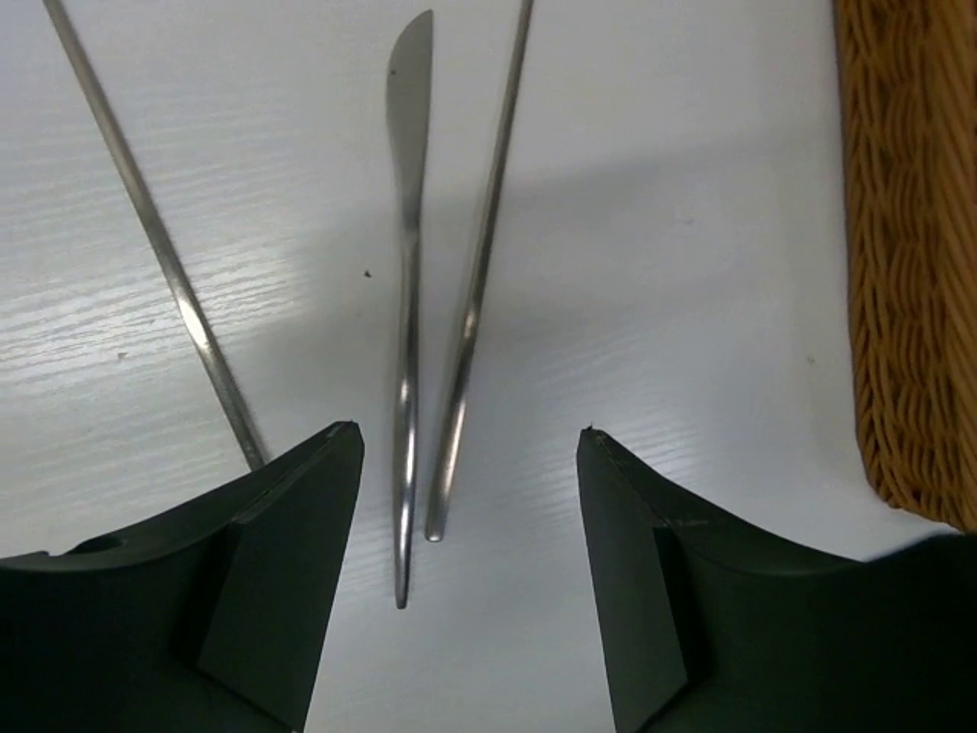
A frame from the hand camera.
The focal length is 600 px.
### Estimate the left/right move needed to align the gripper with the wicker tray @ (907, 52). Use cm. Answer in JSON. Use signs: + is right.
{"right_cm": 15.4}

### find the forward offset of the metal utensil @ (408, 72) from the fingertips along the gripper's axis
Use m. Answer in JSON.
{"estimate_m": 0.128}

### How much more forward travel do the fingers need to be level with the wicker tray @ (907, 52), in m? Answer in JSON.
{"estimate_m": 0.142}

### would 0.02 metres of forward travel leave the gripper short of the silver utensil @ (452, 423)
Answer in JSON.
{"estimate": true}

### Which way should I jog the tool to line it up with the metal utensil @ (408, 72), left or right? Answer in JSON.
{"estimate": "left"}

